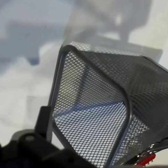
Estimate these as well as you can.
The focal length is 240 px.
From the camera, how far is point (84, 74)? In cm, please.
24.2 centimetres.
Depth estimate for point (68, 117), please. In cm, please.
26.3 centimetres.
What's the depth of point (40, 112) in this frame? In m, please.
0.142 metres.
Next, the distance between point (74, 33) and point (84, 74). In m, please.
0.045 metres.
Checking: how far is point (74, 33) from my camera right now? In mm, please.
216 millimetres.
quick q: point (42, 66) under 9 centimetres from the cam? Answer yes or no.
No.
